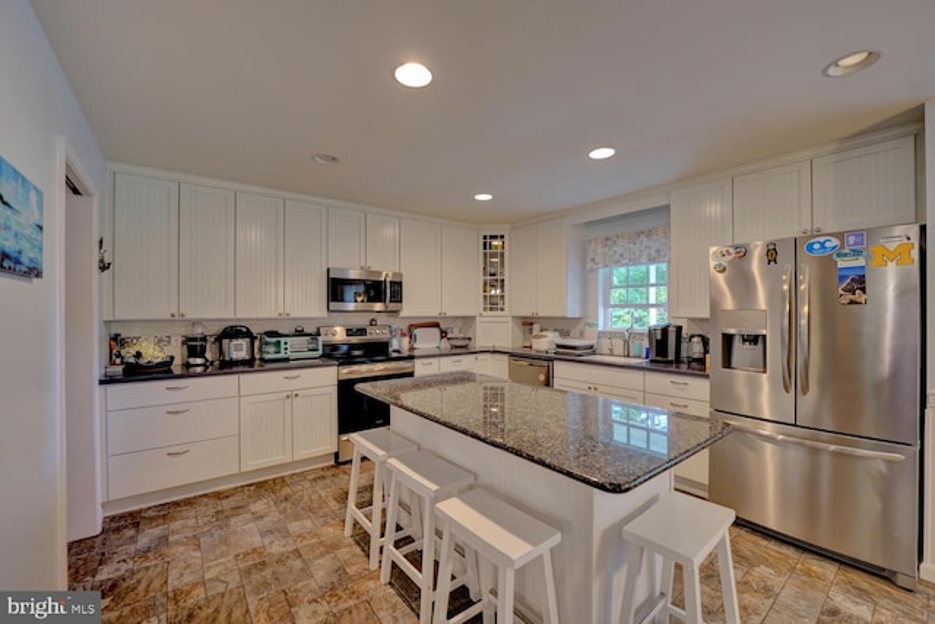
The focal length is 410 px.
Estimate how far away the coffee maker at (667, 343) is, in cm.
342.4
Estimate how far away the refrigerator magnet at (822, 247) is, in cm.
222.7
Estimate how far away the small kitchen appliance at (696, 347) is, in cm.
338.1
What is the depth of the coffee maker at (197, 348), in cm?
324.6
